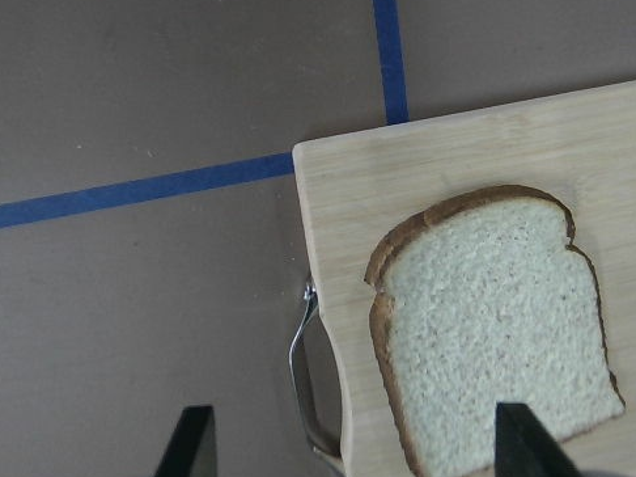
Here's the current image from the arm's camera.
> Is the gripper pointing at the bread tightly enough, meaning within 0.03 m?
No
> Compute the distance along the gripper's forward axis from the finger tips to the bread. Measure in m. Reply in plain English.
Along where the gripper points, the separation between its tips and the bread is 0.115 m.
